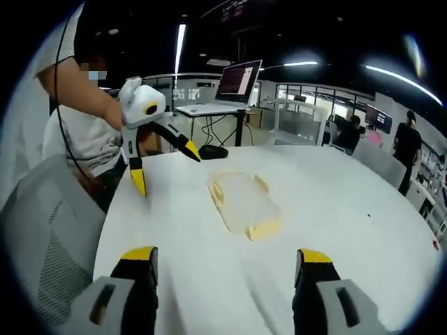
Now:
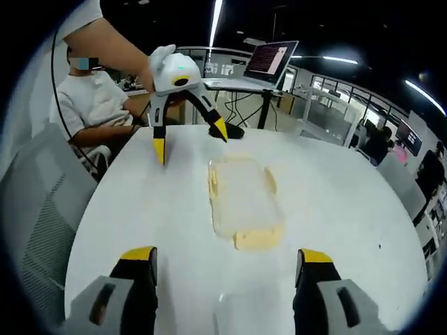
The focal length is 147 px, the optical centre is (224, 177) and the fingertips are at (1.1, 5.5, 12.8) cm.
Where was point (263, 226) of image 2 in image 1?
[265, 219]
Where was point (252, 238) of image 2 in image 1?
[261, 229]
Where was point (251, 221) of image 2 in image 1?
[255, 217]
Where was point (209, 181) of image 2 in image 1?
[212, 194]
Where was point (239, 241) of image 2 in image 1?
[252, 233]
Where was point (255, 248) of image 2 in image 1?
[264, 236]
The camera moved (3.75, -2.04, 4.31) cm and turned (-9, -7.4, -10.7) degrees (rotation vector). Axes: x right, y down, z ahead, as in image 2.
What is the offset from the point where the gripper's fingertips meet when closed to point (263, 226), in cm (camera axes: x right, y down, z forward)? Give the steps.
In image 1: (265, 219)
Lens distortion: small
Corrected for the turn = (265, 219) rotated by (9, 7.4, 10.7) degrees = (278, 205)
Parallax in y = 205 - 226 = -21 px
Pixels from centre = 205 - 177 = 28 px
Depth = (focal length * move down - pixels from centre * move ahead) / parallax = (147 * (-2.04) - 28 * 4.31) / (-21) = (-299.88 - 120.68) / (-21) = -420.56 / (-21) = 20.0 cm
Right of the camera ≈ 5.6 cm
Down from the camera ≈ 7.0 cm
Offset = (right, down, depth) - fingertips = (5.6, 7.0, 20.0) - (1.1, 5.5, 12.8) = (4.5, 1.5, 7.2) cm
Between the fingers? no
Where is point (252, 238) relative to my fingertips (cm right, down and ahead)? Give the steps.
In image 1: (261, 229)
Lens distortion: small
Corrected for the turn = (261, 229) rotated by (9, 7.4, 10.7) degrees = (271, 213)
Parallax in y = 213 - 238 = -25 px
Pixels from centre = 213 - 177 = 36 px
Depth = (focal length * move down - pixels from centre * move ahead) / parallax = (147 * (-2.04) - 36 * 4.31) / (-25) = (-299.88 - 155.16) / (-25) = -455.04 / (-25) = 18.2 cm
Right of the camera ≈ 3.8 cm
Down from the camera ≈ 8.1 cm
Offset = (right, down, depth) - fingertips = (3.8, 8.1, 18.2) - (1.1, 5.5, 12.8) = (2.7, 2.6, 5.4) cm
Between the fingers? no
